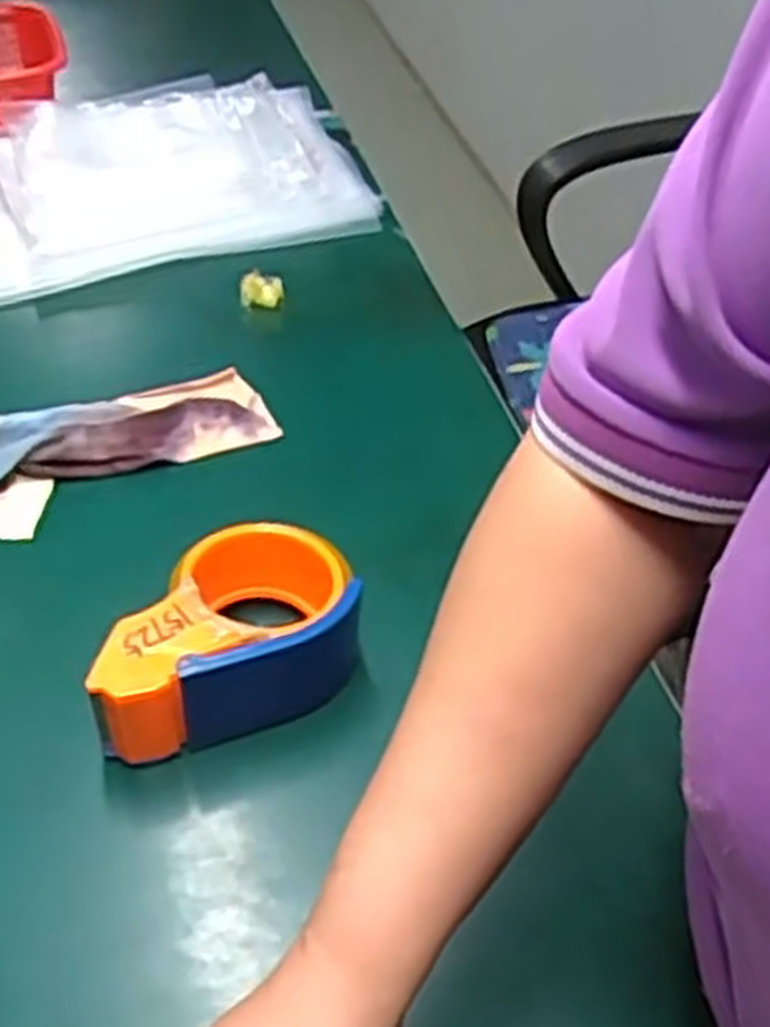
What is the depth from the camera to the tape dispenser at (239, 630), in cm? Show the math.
Edge pixels: (85, 682), (360, 591)
Physical span across the line of sight ~ 14.4 cm
Span in the image = sqrt((360 - 85)**2 + (682 - 591)**2) = 290 px
Focal length ~ 1090 px
Depth = focal length * physical span / span in the image = 1090 * 14.4 / 290 = 54.1 cm
